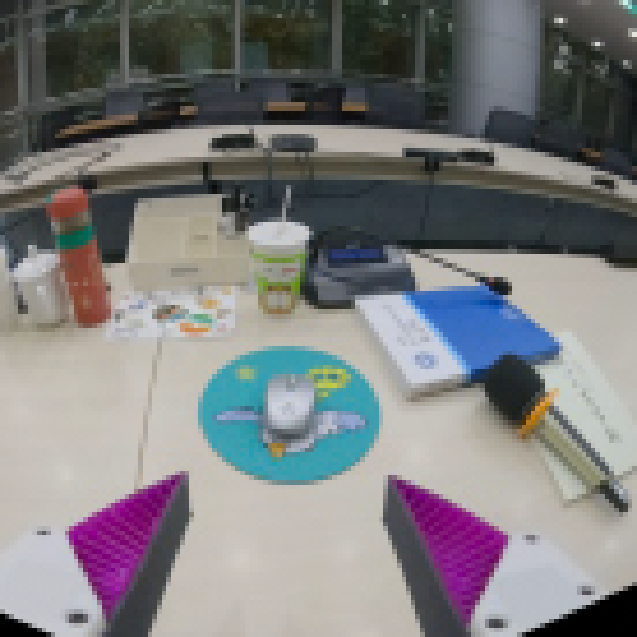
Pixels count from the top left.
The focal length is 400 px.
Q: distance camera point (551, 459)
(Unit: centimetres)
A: 42.0 centimetres.
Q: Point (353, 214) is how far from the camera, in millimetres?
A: 2490 millimetres.
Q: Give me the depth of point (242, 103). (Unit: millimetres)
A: 2505 millimetres.
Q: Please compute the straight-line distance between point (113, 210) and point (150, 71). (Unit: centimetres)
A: 353.1 centimetres.
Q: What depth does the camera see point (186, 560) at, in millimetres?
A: 314 millimetres.
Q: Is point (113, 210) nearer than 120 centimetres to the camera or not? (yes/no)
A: No.
